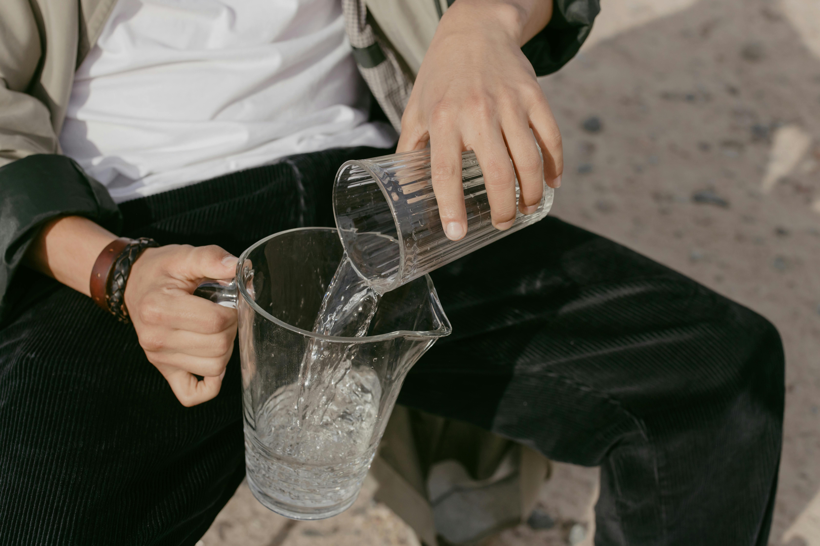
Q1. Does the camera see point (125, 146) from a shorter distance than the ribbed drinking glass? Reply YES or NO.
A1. NO

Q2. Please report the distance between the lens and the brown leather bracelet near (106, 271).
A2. about 68.5 centimetres

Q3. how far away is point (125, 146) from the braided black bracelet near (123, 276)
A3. about 14.3 centimetres

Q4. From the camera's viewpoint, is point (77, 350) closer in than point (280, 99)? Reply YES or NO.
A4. YES

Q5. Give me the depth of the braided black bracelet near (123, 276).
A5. about 68.7 centimetres

